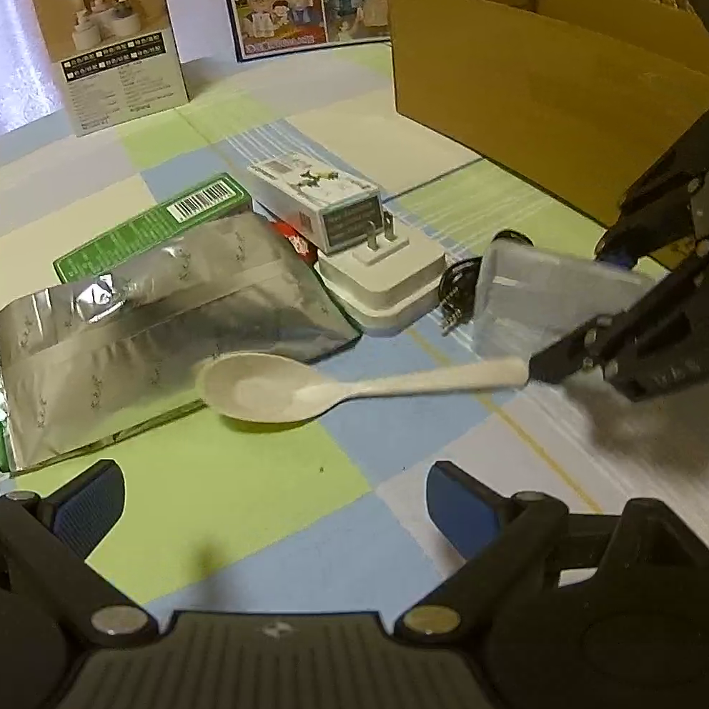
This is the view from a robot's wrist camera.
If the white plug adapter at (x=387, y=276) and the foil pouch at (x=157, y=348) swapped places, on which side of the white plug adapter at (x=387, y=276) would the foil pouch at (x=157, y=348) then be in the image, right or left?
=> right
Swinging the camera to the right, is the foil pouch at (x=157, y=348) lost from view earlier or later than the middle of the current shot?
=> earlier
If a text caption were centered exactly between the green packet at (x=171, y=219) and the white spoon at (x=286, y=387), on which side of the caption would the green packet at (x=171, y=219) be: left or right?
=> left
